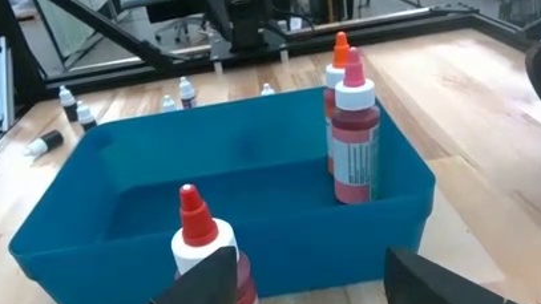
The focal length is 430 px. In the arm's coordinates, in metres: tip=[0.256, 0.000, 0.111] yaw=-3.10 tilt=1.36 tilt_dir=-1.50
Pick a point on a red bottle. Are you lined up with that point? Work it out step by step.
Red bottle: at (355, 124)
Going straight down, the gripper lands: below the image
Offset right in the image ≈ 0.045 m
Offset up in the image ≈ 0.201 m
Image right, in the arm's axes = (cos(yaw), sin(yaw)) = (cos(-3.10), sin(-3.10)) = (-0.999, -0.042)
Image up, in the arm's axes = (-sin(yaw), cos(yaw)) = (0.042, -0.999)
Move = offset right × image right + offset up × image up = 0.045 × (-0.999, -0.042) + 0.201 × (0.042, -0.999) = (-0.037, -0.203) m
Goal = tip + move = (0.256, 0.000) + (-0.037, -0.203) = (0.219, -0.203) m
Length of the move = √((-0.037)² + (-0.203)²) = 0.206 m
Lined up (within 0.02 m)? 0.206 ≥ 0.02, so no
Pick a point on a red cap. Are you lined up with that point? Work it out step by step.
Red cap: at (196, 218)
Going straight down, the gripper lands: below the image
Offset right in the image ≈ -0.040 m
Offset up in the image ≈ 0.051 m
Image right, in the arm's axes = (cos(yaw), sin(yaw)) = (cos(-3.10), sin(-3.10)) = (-0.999, -0.042)
Image up, in the arm's axes = (-sin(yaw), cos(yaw)) = (0.042, -0.999)
Move = offset right × image right + offset up × image up = -0.040 × (-0.999, -0.042) + 0.051 × (0.042, -0.999) = (0.042, -0.049) m
Goal = tip + move = (0.256, 0.000) + (0.042, -0.049) = (0.298, -0.049) m
Length of the move = √(0.042² + (-0.049)²) = 0.065 m
Lined up (within 0.02 m)? 0.065 ≥ 0.02, so no
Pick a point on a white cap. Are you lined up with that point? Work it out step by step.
White cap: at (186, 252)
Going straight down, the gripper lands: below the image
Offset right in the image ≈ -0.046 m
Offset up in the image ≈ 0.048 m
Image right, in the arm's axes = (cos(yaw), sin(yaw)) = (cos(-3.10), sin(-3.10)) = (-0.999, -0.042)
Image up, in the arm's axes = (-sin(yaw), cos(yaw)) = (0.042, -0.999)
Move = offset right × image right + offset up × image up = -0.046 × (-0.999, -0.042) + 0.048 × (0.042, -0.999) = (0.048, -0.046) m
Goal = tip + move = (0.256, 0.000) + (0.048, -0.046) = (0.304, -0.046) m
Length of the move = √(0.048² + (-0.046)²) = 0.066 m
Lined up (within 0.02 m)? 0.066 ≥ 0.02, so no
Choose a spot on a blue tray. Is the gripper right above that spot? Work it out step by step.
Blue tray: at (243, 148)
Going straight down, the gripper lands: below the image
Offset right in the image ≈ -0.046 m
Offset up in the image ≈ 0.285 m
Image right, in the arm's axes = (cos(yaw), sin(yaw)) = (cos(-3.10), sin(-3.10)) = (-0.999, -0.042)
Image up, in the arm's axes = (-sin(yaw), cos(yaw)) = (0.042, -0.999)
Move = offset right × image right + offset up × image up = -0.046 × (-0.999, -0.042) + 0.285 × (0.042, -0.999) = (0.058, -0.283) m
Goal = tip + move = (0.256, 0.000) + (0.058, -0.283) = (0.314, -0.283) m
Length of the move = √(0.058² + (-0.283)²) = 0.289 m
Lined up (within 0.02 m)? 0.289 ≥ 0.02, so no
